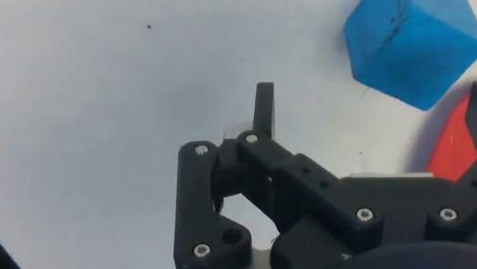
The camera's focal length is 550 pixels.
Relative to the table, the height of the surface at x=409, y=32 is 53 millimetres.
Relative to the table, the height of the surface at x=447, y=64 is 53 millimetres.
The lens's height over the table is 276 millimetres.
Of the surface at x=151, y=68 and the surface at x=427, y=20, the surface at x=427, y=20 is higher.
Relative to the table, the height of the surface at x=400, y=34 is 53 millimetres.
